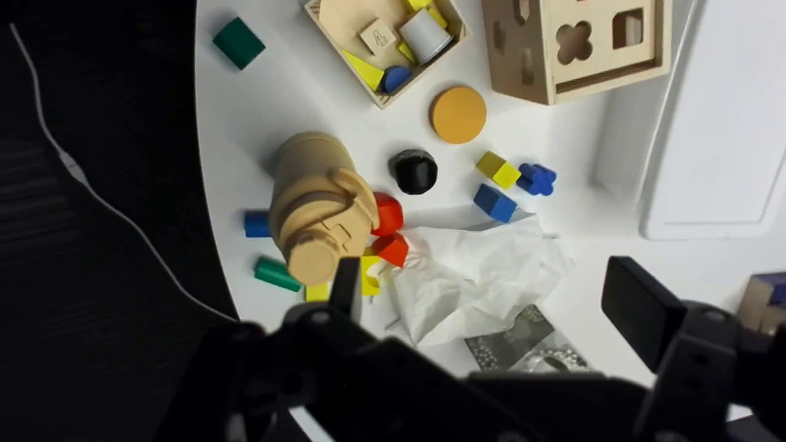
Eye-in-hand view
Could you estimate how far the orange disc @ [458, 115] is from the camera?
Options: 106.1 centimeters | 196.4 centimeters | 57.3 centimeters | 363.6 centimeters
57.3 centimeters

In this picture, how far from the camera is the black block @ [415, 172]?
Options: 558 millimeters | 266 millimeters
558 millimeters

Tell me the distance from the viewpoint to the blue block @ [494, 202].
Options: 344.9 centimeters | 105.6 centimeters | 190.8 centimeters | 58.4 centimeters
58.4 centimeters

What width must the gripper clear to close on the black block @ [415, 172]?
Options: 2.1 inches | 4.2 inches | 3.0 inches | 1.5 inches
2.1 inches

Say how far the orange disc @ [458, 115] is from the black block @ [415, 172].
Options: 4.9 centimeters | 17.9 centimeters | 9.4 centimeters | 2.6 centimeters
9.4 centimeters

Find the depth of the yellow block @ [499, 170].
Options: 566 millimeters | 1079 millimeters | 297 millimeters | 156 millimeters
566 millimeters

